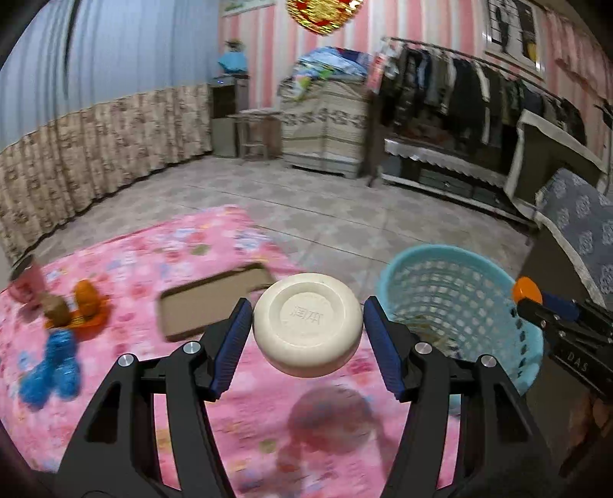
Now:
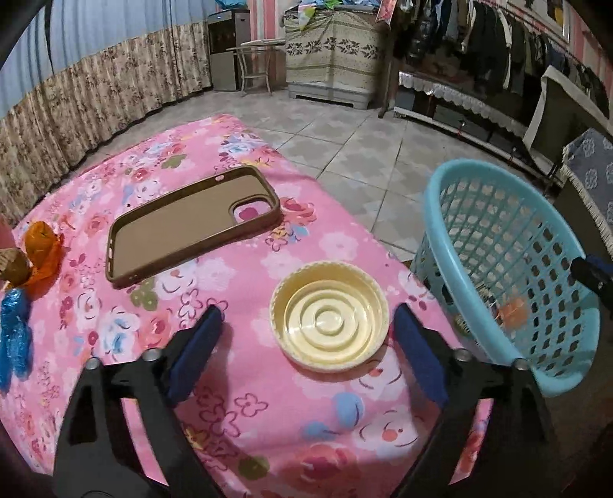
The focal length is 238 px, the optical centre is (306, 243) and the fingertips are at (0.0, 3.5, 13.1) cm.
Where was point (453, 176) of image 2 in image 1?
[406, 261]
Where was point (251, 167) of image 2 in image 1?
[260, 263]
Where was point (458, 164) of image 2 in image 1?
[410, 251]
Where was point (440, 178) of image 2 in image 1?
[393, 266]
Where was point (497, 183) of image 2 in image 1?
[449, 258]
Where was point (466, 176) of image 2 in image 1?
[419, 258]
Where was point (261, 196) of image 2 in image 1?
[268, 286]
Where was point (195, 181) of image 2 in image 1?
[221, 271]
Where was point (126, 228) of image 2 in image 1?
[170, 299]
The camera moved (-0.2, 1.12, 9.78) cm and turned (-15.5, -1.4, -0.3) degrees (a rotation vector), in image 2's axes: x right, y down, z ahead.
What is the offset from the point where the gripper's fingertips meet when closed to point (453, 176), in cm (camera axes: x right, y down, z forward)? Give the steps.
In image 1: (406, 261)
Lens distortion: too large to triangulate
Depth ≈ 19.3 cm
Right of the camera ≈ 14.3 cm
Down from the camera ≈ -6.6 cm
From the fingertips = (right, down, depth) - fingertips = (14.3, -6.6, 19.3) - (0.0, 3.5, 13.1) = (14.3, -10.1, 6.2) cm
Would closing now pinch that exact spot? no
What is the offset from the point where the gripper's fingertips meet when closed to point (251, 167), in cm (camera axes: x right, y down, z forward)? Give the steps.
In image 1: (260, 263)
Lens distortion: too large to triangulate
Depth ≈ 20.1 cm
Right of the camera ≈ -4.9 cm
Down from the camera ≈ -6.9 cm
From the fingertips = (right, down, depth) - fingertips = (-4.9, -6.9, 20.1) - (0.0, 3.5, 13.1) = (-4.9, -10.4, 7.0) cm
Would closing now pinch that exact spot? no
